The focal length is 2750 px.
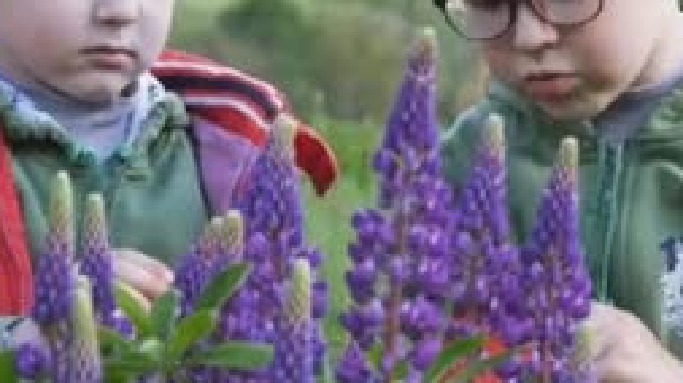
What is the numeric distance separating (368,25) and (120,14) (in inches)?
335

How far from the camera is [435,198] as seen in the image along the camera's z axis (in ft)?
8.53

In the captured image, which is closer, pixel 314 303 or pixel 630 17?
pixel 314 303

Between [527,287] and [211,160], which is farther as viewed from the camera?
[211,160]

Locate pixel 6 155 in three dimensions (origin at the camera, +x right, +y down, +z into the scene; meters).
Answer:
(-0.47, -0.05, 3.91)

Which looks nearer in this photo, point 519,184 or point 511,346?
point 511,346

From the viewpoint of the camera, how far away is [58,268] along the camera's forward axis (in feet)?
7.87

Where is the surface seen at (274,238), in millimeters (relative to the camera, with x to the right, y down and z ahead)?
(-62, 43, 2527)

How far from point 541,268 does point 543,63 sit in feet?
3.20

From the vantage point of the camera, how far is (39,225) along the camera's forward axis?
154 inches

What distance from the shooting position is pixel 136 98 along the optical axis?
161 inches

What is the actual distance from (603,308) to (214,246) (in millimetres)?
951

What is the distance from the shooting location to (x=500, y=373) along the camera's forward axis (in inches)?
105

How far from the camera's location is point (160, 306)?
2.44m

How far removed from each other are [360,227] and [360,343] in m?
0.11

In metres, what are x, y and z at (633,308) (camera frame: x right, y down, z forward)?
(0.39, 0.16, 3.70)

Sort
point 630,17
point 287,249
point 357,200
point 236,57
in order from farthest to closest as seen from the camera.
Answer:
point 236,57 → point 357,200 → point 630,17 → point 287,249

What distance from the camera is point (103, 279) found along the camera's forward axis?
2530 millimetres

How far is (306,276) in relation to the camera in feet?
7.49

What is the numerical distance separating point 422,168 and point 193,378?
0.97 feet

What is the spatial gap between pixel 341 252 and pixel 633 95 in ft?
9.28

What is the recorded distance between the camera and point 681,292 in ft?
12.2

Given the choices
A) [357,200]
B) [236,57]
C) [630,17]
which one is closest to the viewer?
[630,17]
